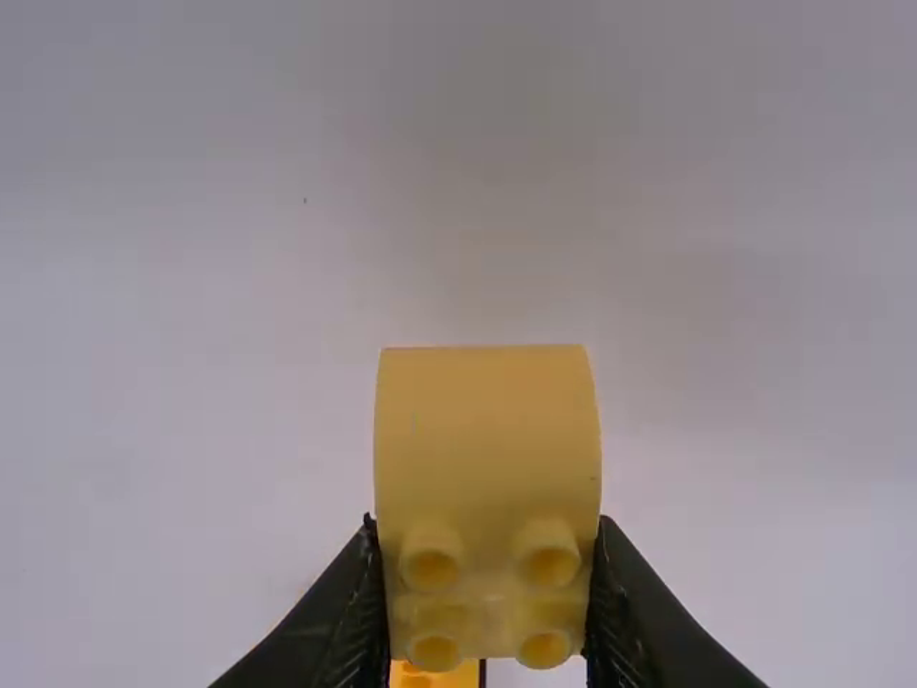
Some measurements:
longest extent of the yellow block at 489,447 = 4.9 cm
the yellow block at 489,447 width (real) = 3.2 cm
